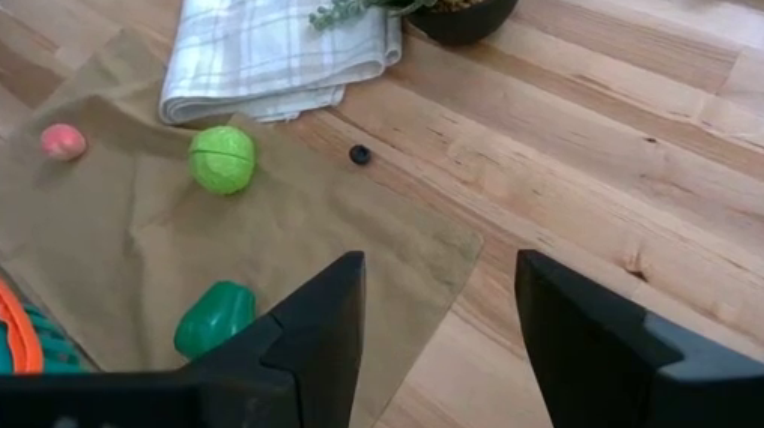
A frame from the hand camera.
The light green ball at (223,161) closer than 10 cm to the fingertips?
no
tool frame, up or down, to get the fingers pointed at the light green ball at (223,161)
down
